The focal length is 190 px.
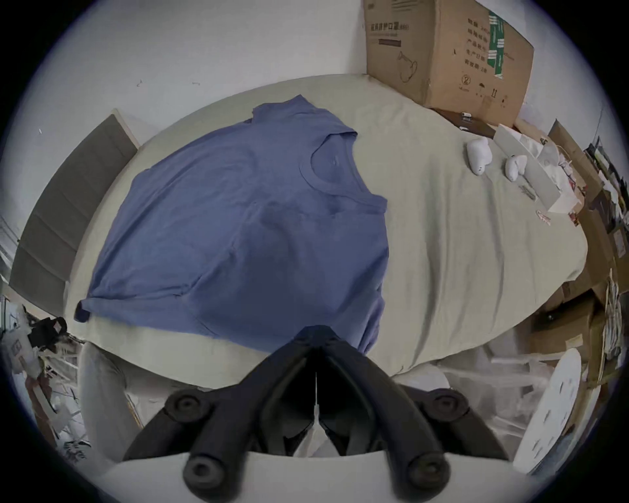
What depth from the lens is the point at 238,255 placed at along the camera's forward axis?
0.212 meters

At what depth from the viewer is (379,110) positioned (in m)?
0.374

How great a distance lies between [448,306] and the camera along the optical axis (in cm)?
16.1

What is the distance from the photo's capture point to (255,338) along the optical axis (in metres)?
0.174

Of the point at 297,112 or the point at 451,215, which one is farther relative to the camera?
the point at 297,112

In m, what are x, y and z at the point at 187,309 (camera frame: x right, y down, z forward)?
(-0.156, 0.071, 0.188)

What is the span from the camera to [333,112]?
378mm

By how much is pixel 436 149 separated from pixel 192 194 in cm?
48.3

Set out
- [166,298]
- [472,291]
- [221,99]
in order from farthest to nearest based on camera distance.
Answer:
[221,99] → [166,298] → [472,291]

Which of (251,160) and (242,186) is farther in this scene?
(251,160)

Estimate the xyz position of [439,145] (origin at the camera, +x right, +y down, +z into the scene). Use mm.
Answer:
(259, -220, 289)

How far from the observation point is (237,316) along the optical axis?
0.596 feet

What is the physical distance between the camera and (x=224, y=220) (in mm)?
244

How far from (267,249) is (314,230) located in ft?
0.196

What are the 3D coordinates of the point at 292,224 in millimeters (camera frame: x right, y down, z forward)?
(-27, -34, 223)

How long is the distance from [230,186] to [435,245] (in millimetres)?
315

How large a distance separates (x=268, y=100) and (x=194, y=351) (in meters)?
0.753

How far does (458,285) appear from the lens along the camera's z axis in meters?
0.169

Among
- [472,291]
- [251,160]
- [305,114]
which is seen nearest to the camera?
[472,291]

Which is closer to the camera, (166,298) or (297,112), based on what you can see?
(166,298)

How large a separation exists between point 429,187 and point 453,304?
6.78 inches

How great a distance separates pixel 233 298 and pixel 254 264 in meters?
0.045

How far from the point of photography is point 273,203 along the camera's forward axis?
0.244 m
